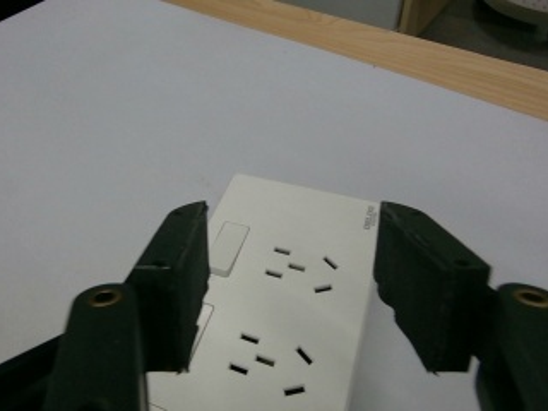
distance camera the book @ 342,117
I don't see the book anywhere in the frame.
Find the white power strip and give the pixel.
291,300
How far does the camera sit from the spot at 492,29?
Approx. 146.4 cm.
